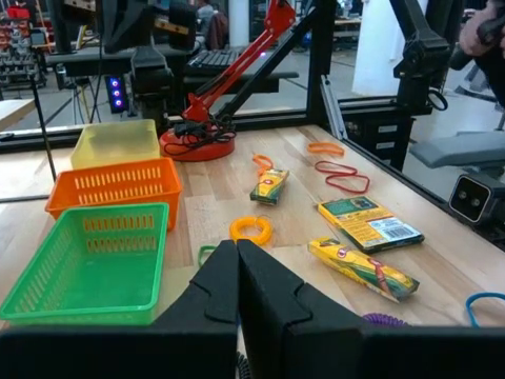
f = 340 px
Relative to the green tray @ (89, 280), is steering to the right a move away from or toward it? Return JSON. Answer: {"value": "away from"}
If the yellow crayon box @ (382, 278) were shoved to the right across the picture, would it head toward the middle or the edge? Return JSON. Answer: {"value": "the edge"}
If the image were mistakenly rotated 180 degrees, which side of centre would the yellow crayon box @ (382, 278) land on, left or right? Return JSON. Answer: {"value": "left"}
